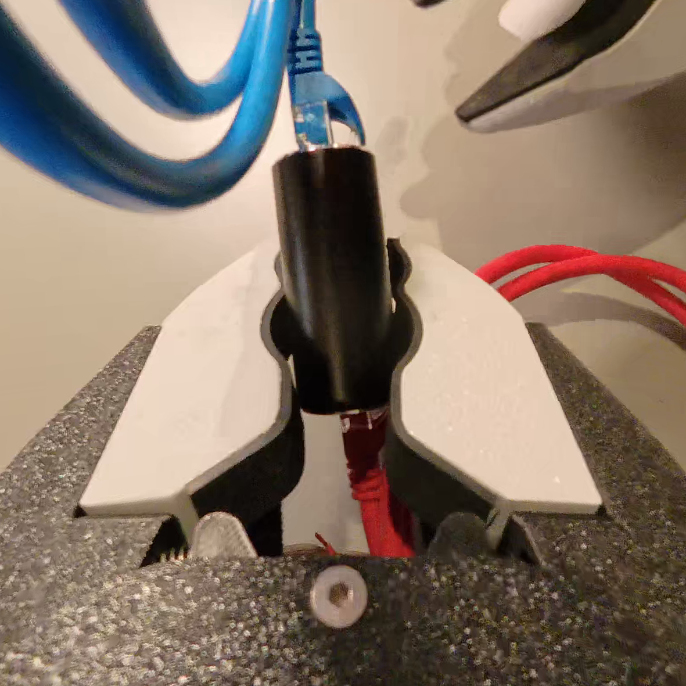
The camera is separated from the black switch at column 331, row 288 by 3.4 inches.
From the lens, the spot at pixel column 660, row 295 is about 6.3 inches away.
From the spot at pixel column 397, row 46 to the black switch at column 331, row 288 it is 7.2 inches.
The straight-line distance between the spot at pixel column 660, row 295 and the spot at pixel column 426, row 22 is 6.5 inches.
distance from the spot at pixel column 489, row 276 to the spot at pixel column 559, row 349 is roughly 2.5 inches
